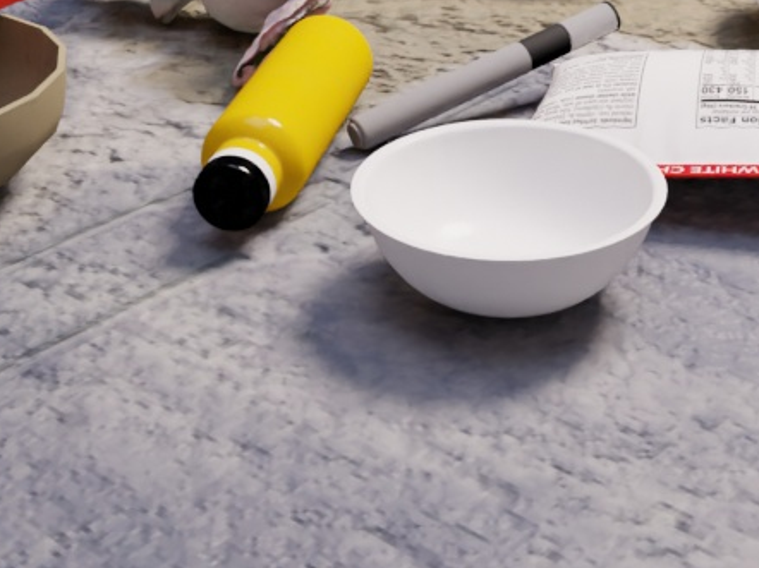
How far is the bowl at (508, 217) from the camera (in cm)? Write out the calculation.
Edge pixels: (349, 193), (667, 193)
Actual size ≈ 11.3 cm
Apparent size = 667 - 349 = 318 px
Focal length ≈ 1580 px
Depth = focal length × actual size / apparent size = 1580 × 11.3 / 318 = 56.1 cm
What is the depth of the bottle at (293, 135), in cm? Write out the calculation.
Edge pixels: (348, 21), (212, 225)
Actual size ≈ 10.1 cm
Apparent size = √((348 - 212)² + (225 - 21)²) = 245 px
Depth = focal length × actual size / apparent size = 1580 × 10.1 / 245 = 65.1 cm
